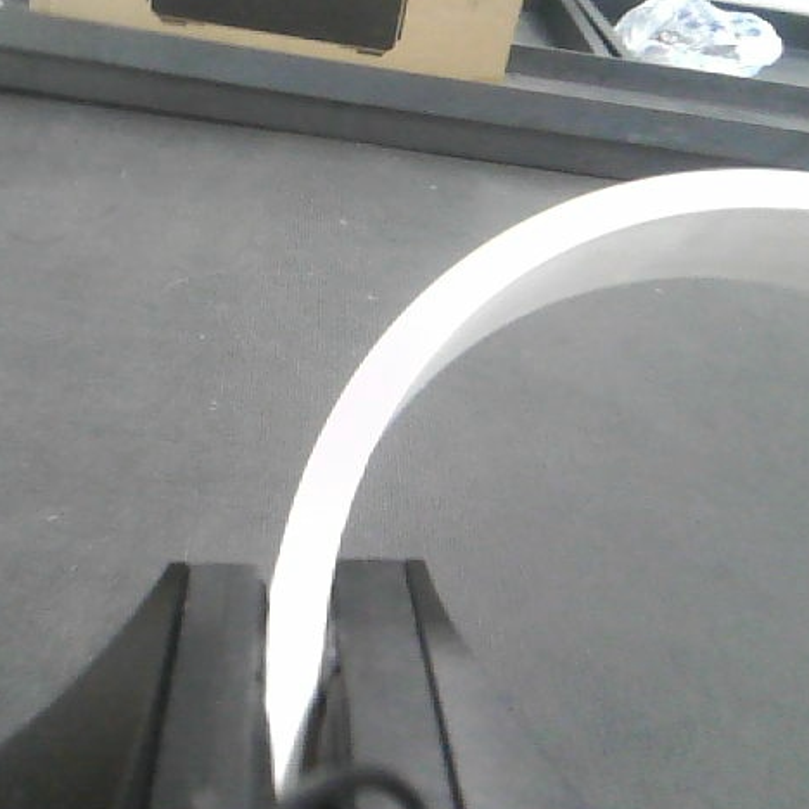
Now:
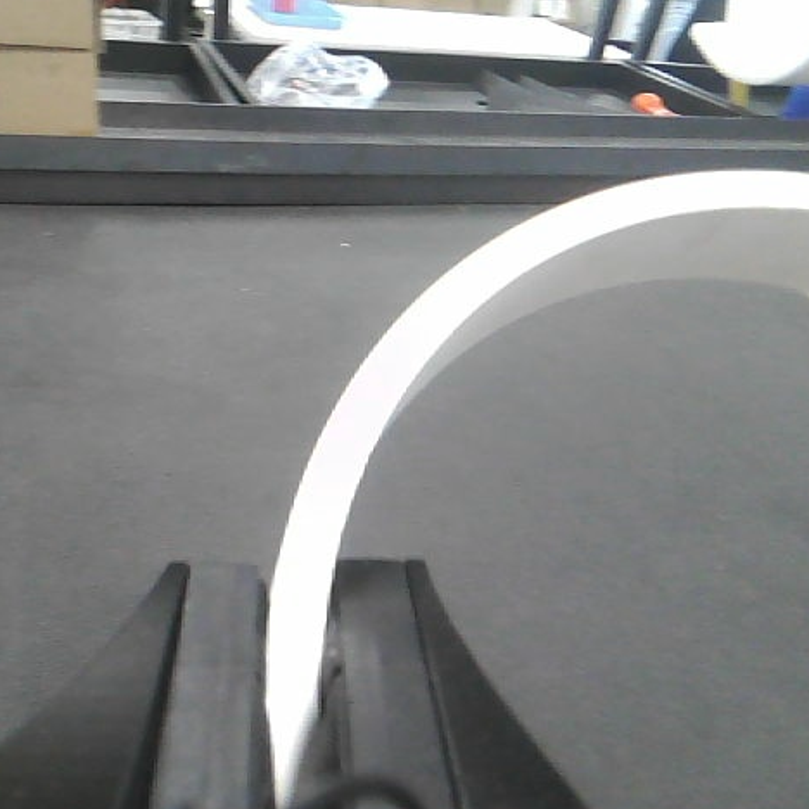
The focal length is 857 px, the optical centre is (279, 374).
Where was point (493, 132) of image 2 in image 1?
out of view
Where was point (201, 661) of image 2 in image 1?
moved
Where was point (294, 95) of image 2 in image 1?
[662, 51]
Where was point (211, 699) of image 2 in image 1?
moved
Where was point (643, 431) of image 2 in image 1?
out of view
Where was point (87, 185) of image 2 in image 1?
[476, 138]
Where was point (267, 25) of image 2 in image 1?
out of view
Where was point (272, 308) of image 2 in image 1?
[688, 317]
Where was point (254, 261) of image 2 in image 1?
hidden
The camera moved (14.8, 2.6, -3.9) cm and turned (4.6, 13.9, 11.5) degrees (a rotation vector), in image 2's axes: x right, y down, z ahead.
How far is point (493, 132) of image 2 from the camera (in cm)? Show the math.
Match in image 1: out of view, so can't triangulate
Estimated depth ≈ 128.7 cm
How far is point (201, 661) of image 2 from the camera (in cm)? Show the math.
Match in image 1: it moved, so can't triangulate
Estimated depth ≈ 9.9 cm
